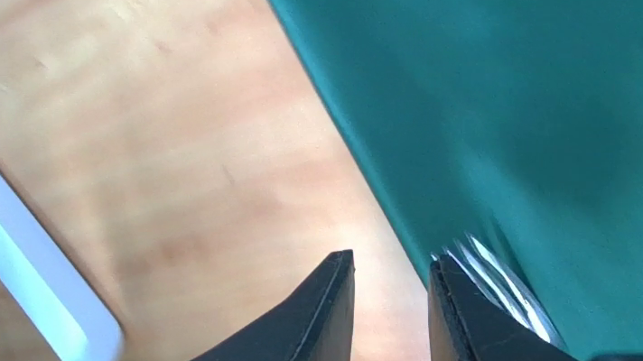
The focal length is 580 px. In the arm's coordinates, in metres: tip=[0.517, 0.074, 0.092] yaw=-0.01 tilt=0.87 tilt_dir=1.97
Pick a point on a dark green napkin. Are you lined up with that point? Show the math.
Dark green napkin: pixel (640, 66)
Spot straight below the gripper: (474, 229)
Error right in the picture ≈ 0.054 m
Error up in the picture ≈ 0.056 m
Picture right, in the arm's axes = (cos(yaw), sin(yaw)) = (cos(-0.01), sin(-0.01)) = (1.000, -0.010)
Picture up, in the arm's axes = (-sin(yaw), cos(yaw)) = (0.010, 1.000)
Move = error right · picture right + error up · picture up = 0.054 · (1.000, -0.010) + 0.056 · (0.010, 1.000) = (0.055, 0.055) m
Target = tip + move = (0.517, 0.074) + (0.055, 0.055) = (0.572, 0.129) m
Distance to move = √(0.055² + 0.055²) = 0.078 m
Lined up (within 0.02 m)? 0.078 ≥ 0.02, so no
